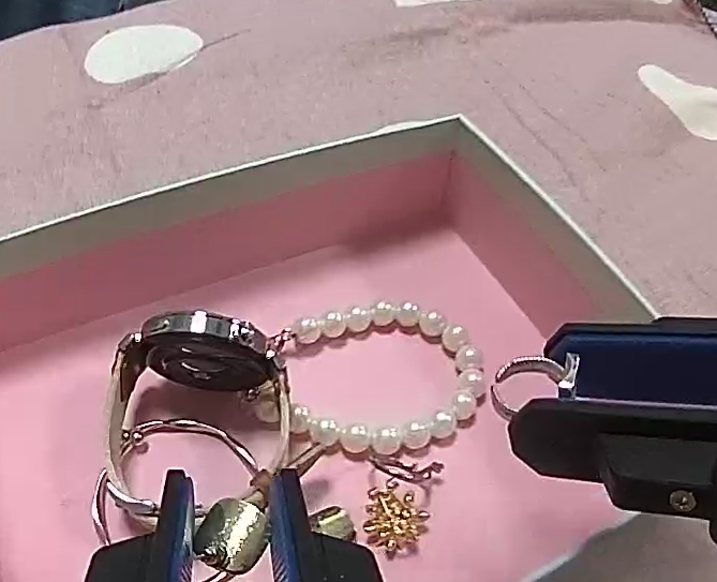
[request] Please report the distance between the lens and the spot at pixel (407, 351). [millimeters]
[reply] Close to 226 mm.
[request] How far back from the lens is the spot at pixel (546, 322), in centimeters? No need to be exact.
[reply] Approximately 23 cm.
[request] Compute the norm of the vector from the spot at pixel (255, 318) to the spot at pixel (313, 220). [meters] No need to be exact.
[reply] My estimate is 0.04 m.
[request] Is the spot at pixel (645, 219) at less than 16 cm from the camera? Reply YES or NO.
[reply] NO
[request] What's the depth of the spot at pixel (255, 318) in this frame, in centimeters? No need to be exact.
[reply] 23 cm.
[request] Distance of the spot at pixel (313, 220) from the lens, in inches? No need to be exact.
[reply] Around 9 in.
